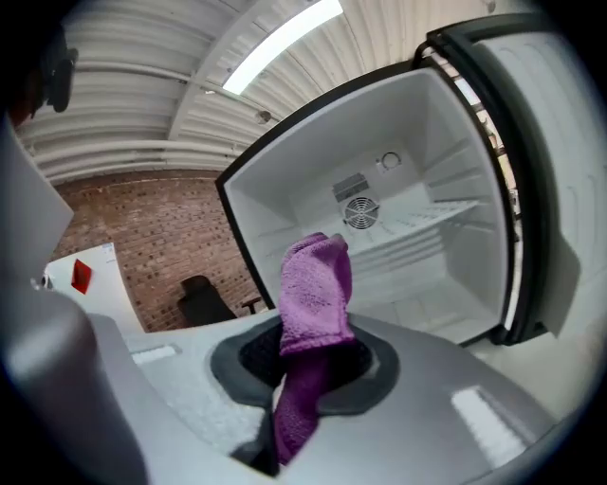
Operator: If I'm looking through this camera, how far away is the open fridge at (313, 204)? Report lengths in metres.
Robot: Roughly 0.382 metres from the viewpoint.
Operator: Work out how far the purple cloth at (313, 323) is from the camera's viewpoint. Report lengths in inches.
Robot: Close to 2.9 inches.
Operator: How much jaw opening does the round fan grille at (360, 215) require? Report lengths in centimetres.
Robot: 7.8 centimetres
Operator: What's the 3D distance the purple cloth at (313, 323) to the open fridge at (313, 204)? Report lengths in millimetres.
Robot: It comes to 340 millimetres.
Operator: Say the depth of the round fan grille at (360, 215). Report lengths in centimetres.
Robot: 32.1 centimetres from the camera.
